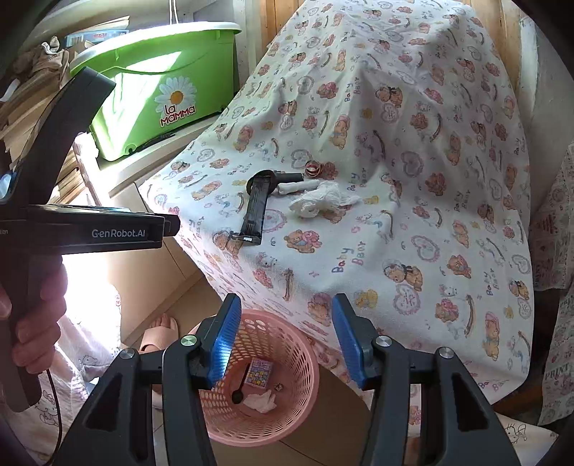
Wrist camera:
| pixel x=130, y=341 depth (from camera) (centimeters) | 48.2 |
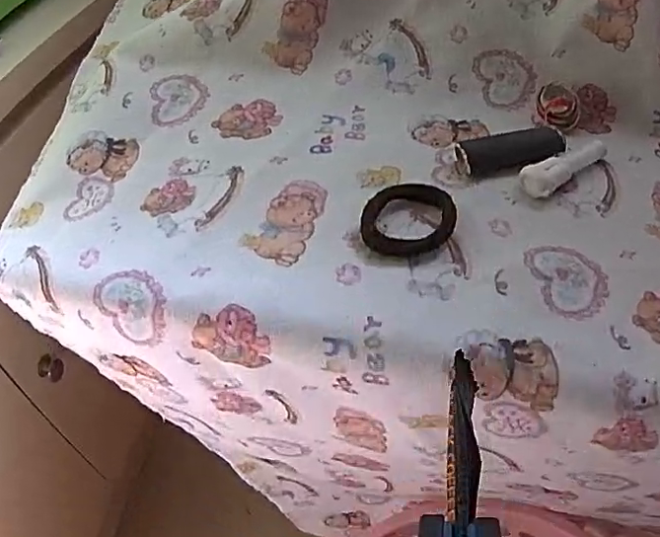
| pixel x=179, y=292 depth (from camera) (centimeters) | 22.2 |
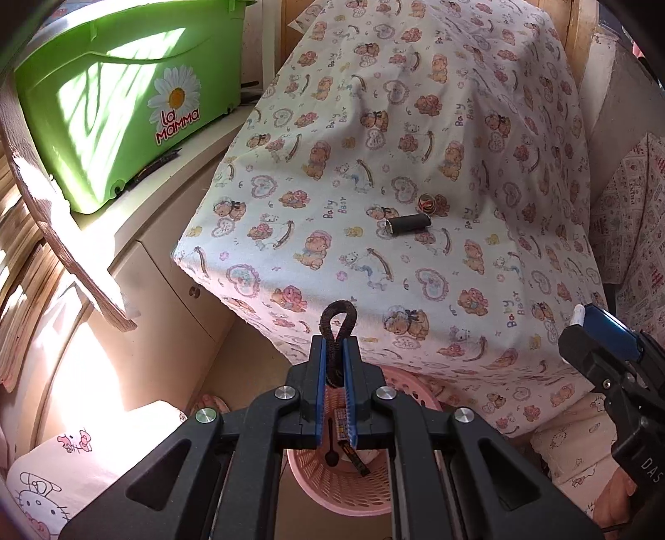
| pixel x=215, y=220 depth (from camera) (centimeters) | 24.7 |
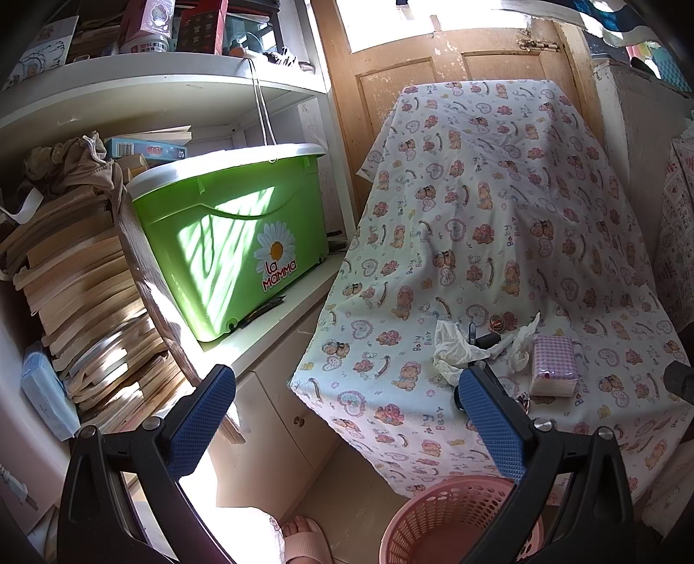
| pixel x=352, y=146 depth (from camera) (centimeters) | 71.3 |
